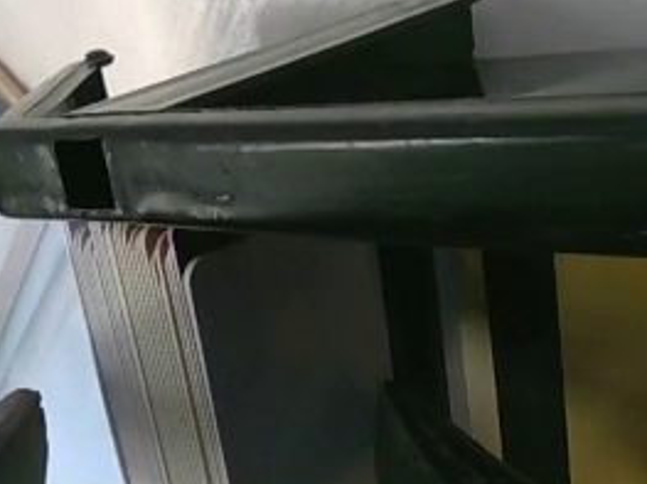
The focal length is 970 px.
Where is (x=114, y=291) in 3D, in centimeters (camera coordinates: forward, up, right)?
(11.7, -0.6, -2.6)

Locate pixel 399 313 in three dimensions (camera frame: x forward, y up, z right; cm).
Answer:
(13.7, -1.0, 1.1)

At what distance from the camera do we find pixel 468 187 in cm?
8.0

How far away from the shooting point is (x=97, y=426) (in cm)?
22.8

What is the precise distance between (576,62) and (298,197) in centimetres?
5.9

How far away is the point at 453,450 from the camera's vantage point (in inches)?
4.57

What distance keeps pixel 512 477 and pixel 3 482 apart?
0.196 feet

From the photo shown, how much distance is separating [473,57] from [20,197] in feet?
0.240

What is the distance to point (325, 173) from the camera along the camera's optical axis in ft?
0.286

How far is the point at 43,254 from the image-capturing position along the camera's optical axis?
223 mm

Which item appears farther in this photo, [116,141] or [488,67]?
[488,67]

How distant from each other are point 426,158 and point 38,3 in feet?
0.469

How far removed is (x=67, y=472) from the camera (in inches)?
9.62

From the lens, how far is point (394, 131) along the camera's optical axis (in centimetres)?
8.2

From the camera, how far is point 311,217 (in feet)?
0.297

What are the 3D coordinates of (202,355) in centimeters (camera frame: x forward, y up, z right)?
(11.3, -1.3, -1.4)

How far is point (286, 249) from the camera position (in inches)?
4.70

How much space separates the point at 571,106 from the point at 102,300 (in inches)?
2.62

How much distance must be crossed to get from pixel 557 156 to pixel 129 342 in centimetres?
6.4
